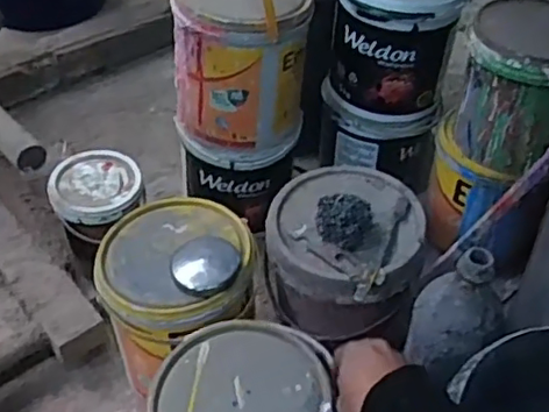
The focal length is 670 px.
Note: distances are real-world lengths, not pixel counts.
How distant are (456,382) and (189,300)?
29.3 centimetres

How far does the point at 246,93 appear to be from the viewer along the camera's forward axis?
86.1 centimetres

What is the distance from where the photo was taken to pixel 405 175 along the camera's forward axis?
104.8cm

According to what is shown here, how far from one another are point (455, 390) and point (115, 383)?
0.480 metres

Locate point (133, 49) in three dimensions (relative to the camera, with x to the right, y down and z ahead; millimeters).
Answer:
(-298, -331, 1407)

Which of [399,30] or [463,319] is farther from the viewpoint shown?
[399,30]

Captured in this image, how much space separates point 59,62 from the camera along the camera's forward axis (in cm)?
134.5

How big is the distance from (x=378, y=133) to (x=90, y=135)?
1.964 ft

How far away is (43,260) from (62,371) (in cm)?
15.3

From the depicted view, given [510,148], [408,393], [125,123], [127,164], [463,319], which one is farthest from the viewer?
[125,123]

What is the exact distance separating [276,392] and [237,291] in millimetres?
133

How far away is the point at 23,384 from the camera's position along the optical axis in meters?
0.936

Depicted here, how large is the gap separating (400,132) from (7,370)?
1.997 feet

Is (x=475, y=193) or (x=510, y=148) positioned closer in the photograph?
(x=510, y=148)

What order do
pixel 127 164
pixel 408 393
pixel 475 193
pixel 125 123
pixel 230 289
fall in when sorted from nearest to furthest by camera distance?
1. pixel 408 393
2. pixel 230 289
3. pixel 475 193
4. pixel 127 164
5. pixel 125 123

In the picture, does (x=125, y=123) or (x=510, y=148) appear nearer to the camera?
(x=510, y=148)

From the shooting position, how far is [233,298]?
0.756 m

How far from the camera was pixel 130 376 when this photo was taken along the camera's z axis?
87.1 cm

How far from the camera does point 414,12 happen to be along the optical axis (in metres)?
0.833

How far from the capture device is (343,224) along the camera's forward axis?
75.2cm

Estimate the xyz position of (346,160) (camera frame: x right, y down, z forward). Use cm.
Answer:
(11.2, -7.2, 104.2)

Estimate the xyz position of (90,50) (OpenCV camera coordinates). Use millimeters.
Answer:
(-377, -319, 1368)

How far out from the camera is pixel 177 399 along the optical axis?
0.661 meters
